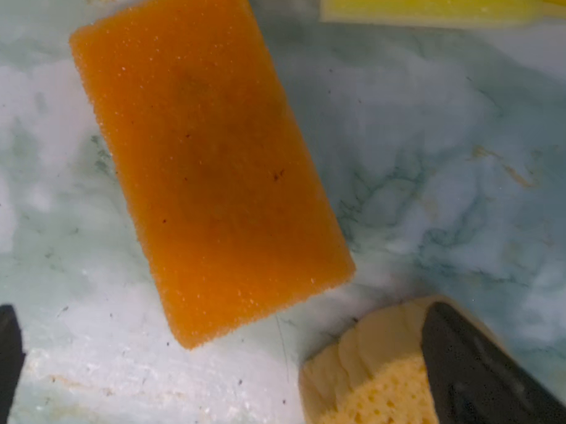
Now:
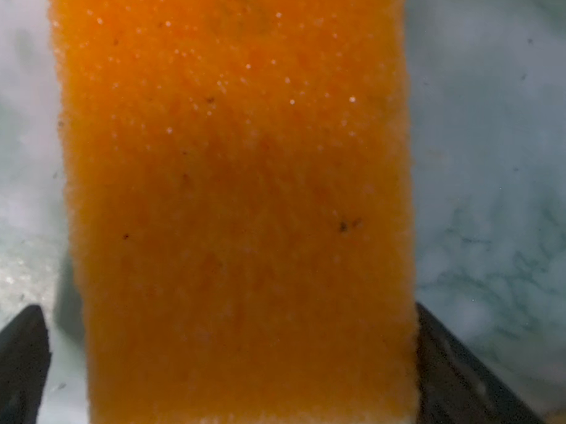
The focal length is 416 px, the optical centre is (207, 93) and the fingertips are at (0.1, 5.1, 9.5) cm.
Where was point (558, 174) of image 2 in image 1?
[359, 149]
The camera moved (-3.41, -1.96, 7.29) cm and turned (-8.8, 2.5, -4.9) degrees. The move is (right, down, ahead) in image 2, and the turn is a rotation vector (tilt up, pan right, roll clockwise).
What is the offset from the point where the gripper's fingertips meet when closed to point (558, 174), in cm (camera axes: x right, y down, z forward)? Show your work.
Same point in image 1: (359, 149)
Lens distortion: small
With the camera's turn undone = (359, 149) rotated by (8.8, -2.5, 4.9) degrees = (335, 96)
Disparity in x = 335 - 558 = -223 px
Pixels from centre = 335 - 207 = 128 px
Depth = (focal length * move right - pixels from centre * move ahead) / disparity = (416 * (-3.41) - 128 * 7.29) / (-223) = (-1418.56 - 933.12) / (-223) = -2351.68 / (-223) = 10.5 cm
Right of the camera: about 8.9 cm
Down from the camera: about 1.9 cm
From the fingertips = (right, down, depth) - fingertips = (8.9, 1.9, 10.5) - (0.1, 5.1, 9.5) = (8.8, -3.2, 1.0) cm
Is that point where the fingertips would close? no
